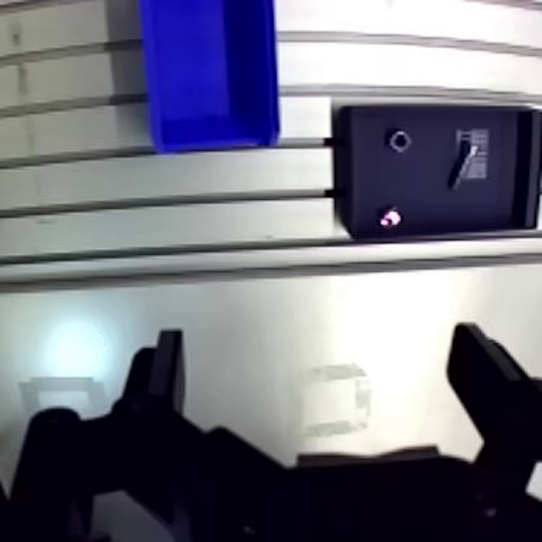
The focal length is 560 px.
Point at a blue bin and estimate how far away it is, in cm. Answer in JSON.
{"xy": [209, 136], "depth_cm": 46.3}
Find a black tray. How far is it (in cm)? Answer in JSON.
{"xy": [506, 202], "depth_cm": 52.3}
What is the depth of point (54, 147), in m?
0.495
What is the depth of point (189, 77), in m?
0.473
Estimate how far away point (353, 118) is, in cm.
47.1
